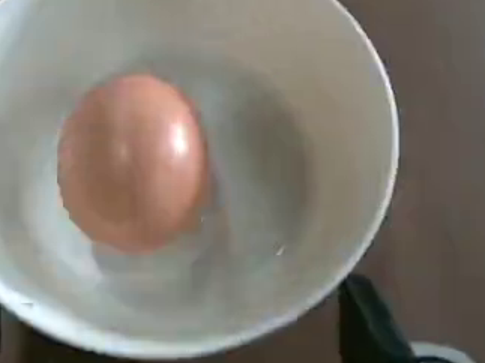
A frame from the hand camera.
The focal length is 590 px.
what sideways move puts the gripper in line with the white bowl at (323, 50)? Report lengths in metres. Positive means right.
+0.043
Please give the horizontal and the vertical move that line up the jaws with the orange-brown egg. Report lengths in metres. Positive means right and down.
[-0.010, -0.034]
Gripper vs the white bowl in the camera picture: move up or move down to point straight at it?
up
